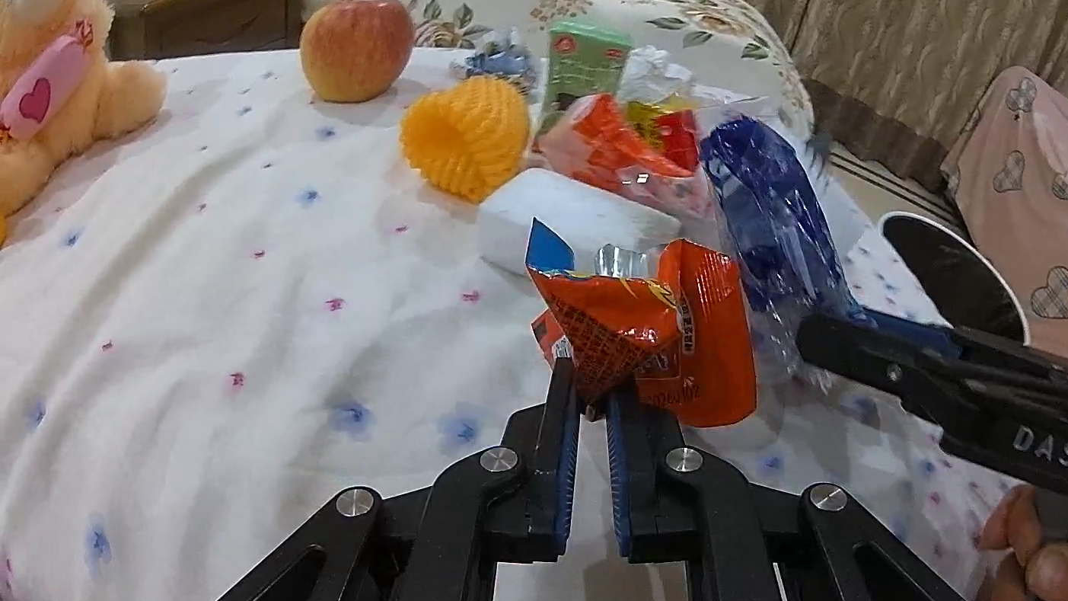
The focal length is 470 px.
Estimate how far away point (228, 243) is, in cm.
18.1
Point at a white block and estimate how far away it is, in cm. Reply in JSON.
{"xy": [590, 219], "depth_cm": 19.7}
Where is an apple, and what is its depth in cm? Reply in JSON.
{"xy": [357, 43], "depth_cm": 27.8}
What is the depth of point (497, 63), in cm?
33.7
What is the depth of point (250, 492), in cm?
10.5
